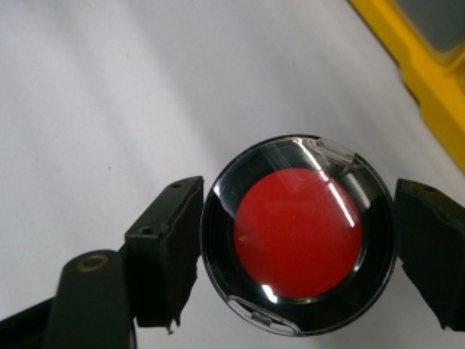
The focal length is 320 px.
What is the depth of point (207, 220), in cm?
8.5
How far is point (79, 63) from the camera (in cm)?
19.8
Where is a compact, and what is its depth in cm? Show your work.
Position in the image: (298, 231)
Endpoints: (201, 235), (394, 235)
Size in the image = 394 - 201 = 193 px
Actual size ≈ 5.1 cm
Distance = focal length · actual size / size in the image = 320 · 5.1 / 193 = 8.5 cm
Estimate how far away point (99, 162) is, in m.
0.183
